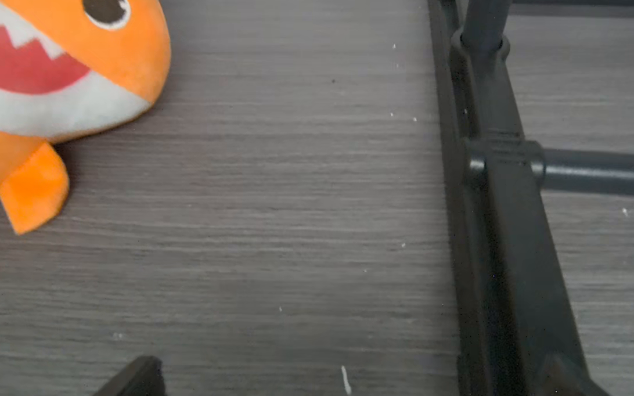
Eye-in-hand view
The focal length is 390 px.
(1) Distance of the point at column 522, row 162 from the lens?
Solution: 161mm or so.
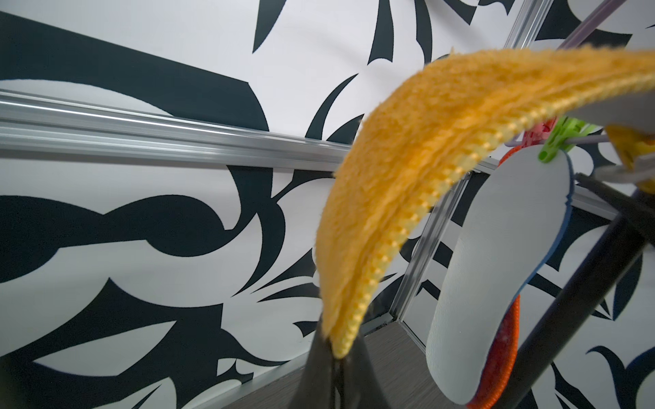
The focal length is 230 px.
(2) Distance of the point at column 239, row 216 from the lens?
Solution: 294mm or so.
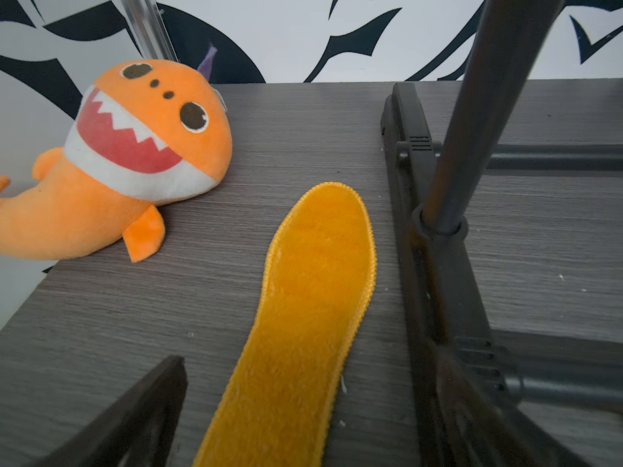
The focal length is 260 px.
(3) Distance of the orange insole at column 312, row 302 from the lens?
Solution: 168mm or so.
